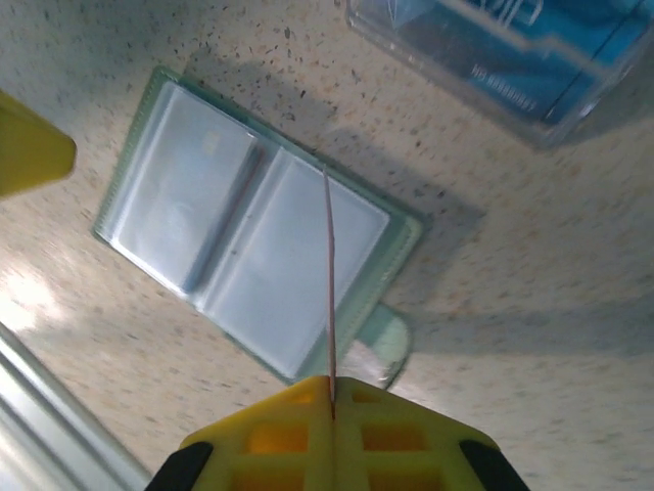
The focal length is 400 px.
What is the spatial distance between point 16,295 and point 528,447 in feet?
1.032

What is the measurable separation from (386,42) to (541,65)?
0.067 metres

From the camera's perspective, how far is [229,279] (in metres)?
0.202

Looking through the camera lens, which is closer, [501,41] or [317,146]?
[501,41]

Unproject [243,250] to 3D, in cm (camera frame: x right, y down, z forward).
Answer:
(-4.2, 0.0, 19.8)

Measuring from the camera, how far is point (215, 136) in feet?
0.636

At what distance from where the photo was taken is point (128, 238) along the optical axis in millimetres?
216

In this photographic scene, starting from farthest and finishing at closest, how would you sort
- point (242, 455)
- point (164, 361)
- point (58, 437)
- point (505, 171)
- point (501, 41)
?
point (58, 437), point (164, 361), point (505, 171), point (501, 41), point (242, 455)

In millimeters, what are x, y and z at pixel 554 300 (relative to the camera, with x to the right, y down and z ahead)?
(93, 21, 164)

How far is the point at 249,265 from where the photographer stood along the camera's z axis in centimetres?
19.8

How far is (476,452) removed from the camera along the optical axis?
59 mm

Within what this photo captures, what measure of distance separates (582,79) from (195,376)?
22.6 cm

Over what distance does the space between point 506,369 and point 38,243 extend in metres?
0.281

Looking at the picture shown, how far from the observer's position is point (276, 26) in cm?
18.9

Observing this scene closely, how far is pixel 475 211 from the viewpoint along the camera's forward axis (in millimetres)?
170

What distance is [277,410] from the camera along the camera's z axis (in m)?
0.073

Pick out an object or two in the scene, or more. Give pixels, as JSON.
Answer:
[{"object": "red card", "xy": [330, 277]}]

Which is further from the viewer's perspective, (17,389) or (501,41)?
(17,389)
